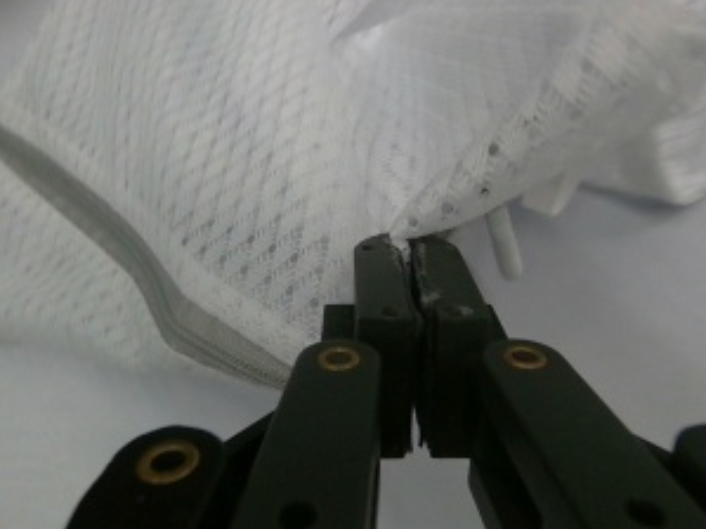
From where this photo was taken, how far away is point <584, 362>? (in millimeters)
about 129 millimeters
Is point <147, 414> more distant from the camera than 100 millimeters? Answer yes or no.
yes
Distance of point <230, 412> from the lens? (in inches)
about 5.3 inches
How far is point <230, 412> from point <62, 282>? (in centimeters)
about 6.4 centimeters
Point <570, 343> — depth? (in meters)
about 0.131 meters
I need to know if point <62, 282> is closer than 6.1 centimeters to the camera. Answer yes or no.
no
